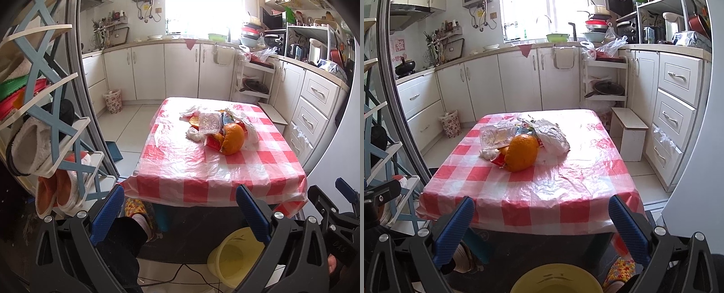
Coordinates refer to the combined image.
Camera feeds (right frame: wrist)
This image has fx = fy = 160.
Query: Tell which is farther away: the red-checked table at (567, 186) or the crumpled tissue at (486, 154).
Result: The crumpled tissue
Query: Tell which is farther away: the small step stool at (628, 133) or the white plastic bag at (553, 135).
Result: The small step stool
Query: Tell which is farther away: point (477, 281) or point (566, 181).
Result: Point (477, 281)
